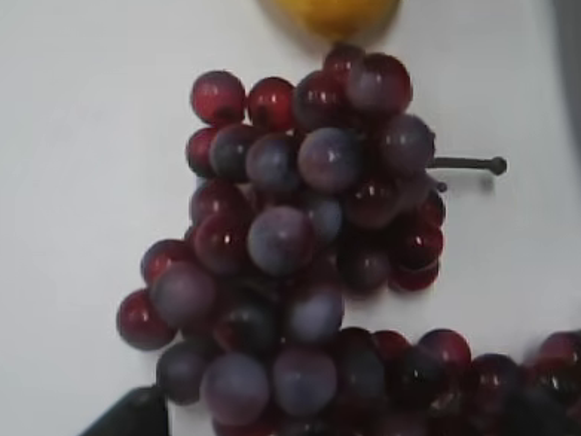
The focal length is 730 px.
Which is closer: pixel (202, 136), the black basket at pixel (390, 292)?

I can't tell, because I don't see any black basket.

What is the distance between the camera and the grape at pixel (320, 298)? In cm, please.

About 18.9 centimetres.

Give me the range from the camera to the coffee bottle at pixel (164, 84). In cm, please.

I don't see a coffee bottle.

